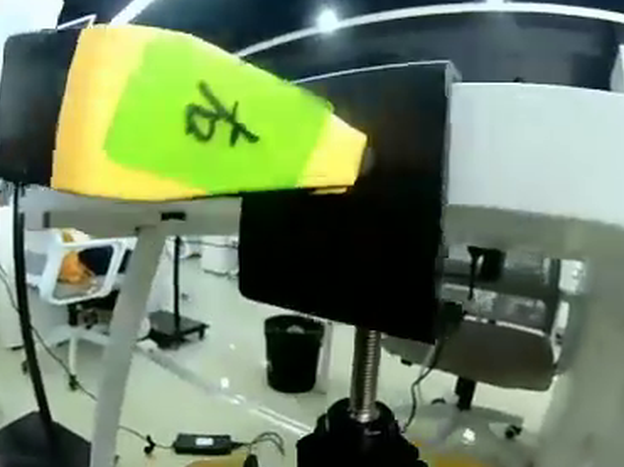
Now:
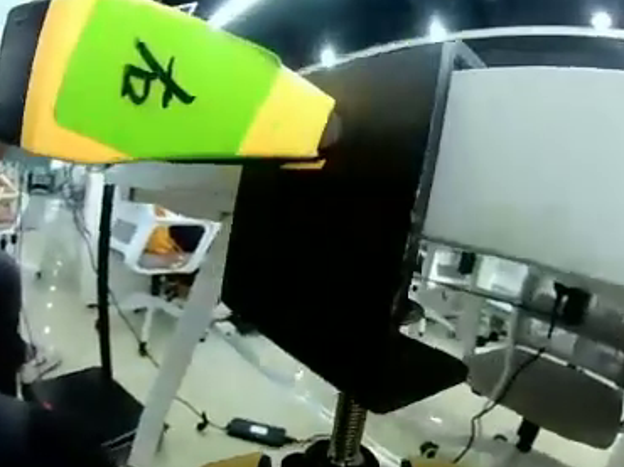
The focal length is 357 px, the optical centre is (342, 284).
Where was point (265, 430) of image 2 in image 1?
[211, 440]
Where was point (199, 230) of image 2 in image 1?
[108, 250]
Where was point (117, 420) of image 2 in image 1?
[68, 461]
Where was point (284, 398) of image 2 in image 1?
[219, 405]
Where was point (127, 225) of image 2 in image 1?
[37, 256]
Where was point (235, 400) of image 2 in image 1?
[175, 416]
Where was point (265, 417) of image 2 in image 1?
[207, 427]
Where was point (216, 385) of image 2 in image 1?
[154, 405]
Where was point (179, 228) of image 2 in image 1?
[89, 251]
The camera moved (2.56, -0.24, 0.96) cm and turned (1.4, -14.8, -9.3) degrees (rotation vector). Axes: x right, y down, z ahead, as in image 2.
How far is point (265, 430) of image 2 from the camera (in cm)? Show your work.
In image 1: (211, 440)
Lens distortion: too large to triangulate
Estimated depth ≈ 106.7 cm
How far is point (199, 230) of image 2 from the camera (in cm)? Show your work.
In image 1: (108, 250)
Lens distortion: too large to triangulate
Estimated depth ≈ 148.0 cm
